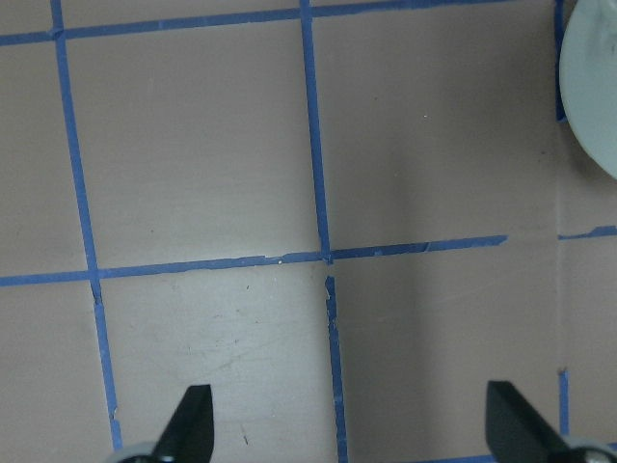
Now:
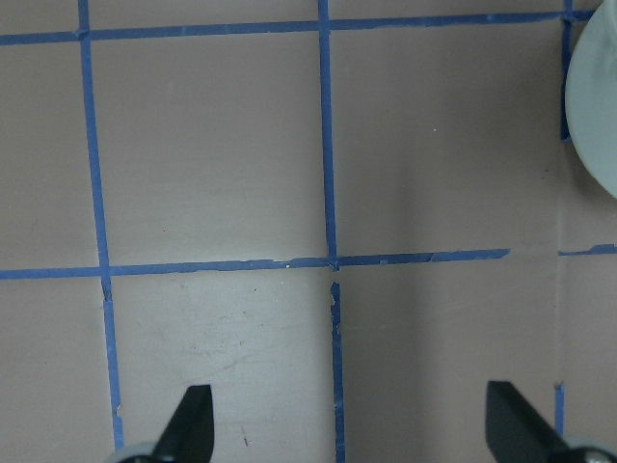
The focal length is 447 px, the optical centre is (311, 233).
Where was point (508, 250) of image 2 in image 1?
[506, 236]
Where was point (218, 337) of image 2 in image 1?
[212, 336]
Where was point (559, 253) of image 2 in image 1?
[559, 237]
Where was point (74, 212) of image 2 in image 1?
[60, 216]
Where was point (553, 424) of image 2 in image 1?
[557, 416]
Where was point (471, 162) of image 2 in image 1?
[464, 147]
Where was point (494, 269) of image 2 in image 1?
[491, 256]
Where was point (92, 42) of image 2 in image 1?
[67, 41]
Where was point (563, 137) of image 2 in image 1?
[559, 118]
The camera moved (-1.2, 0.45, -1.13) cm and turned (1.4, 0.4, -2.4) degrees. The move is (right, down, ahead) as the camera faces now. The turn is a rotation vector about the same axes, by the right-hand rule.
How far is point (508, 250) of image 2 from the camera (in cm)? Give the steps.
In image 1: (506, 236)
Lens distortion: small
With the camera's turn undone = (506, 236) rotated by (-1.4, -0.4, 2.4) degrees = (502, 255)
Disparity in x = 502 − 508 = -6 px, too small to triangulate
Depth ≈ 46.8 cm
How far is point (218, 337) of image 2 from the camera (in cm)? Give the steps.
In image 1: (212, 336)
Lens distortion: small
With the camera's turn undone = (212, 336) rotated by (-1.4, -0.4, 2.4) degrees = (204, 343)
Disparity in x = 204 − 218 = -14 px
Pixels from centre = 204 − 311 = -107 px
Depth = (focal length × move right − pixels from centre × move ahead) ÷ disparity = (447 × (-1.2) − (-107) × (-1.13)) ÷ (-14) = (-536.4 − 120.91) ÷ (-14) = -657.31 ÷ (-14) = 47.0 cm
